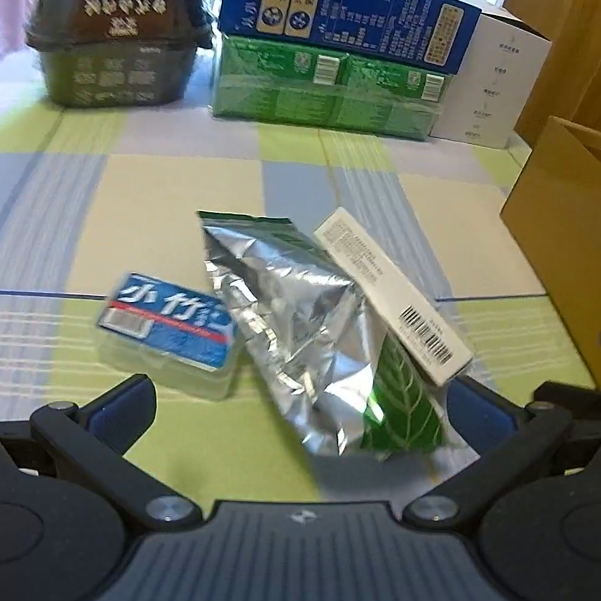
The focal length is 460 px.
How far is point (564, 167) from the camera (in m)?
0.36
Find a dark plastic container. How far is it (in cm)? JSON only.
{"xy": [117, 28], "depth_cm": 36.9}
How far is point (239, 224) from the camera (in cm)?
27.8
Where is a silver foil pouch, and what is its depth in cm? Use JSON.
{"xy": [343, 381], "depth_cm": 20.0}
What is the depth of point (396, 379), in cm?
20.9
